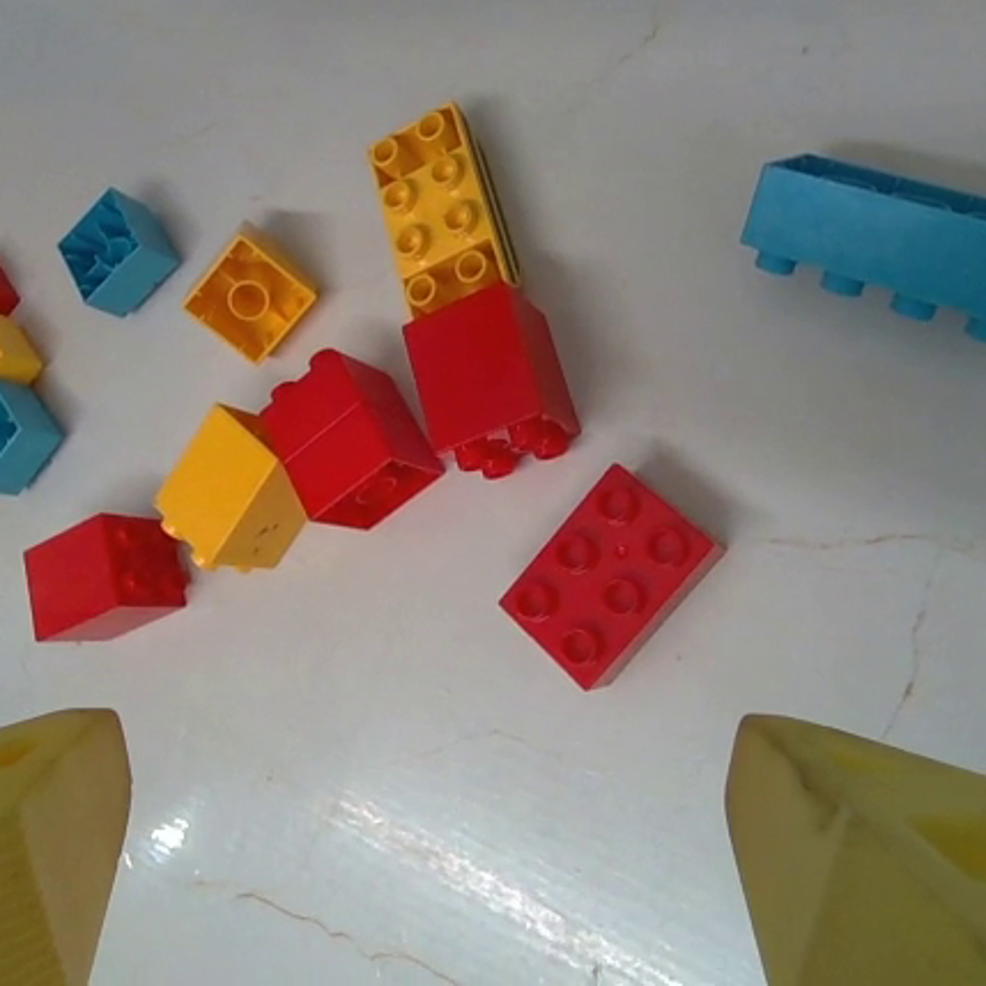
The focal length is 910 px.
Poking the long blue brick @ (911, 244) so it drifts away from the red six-stud brick @ (610, 573): right or left side, as the camera sees it?
=> left
Sweeping sideways from the photo's centre, which direction gets you to the edge without ever passing the long blue brick @ (911, 244), right or left?
=> left
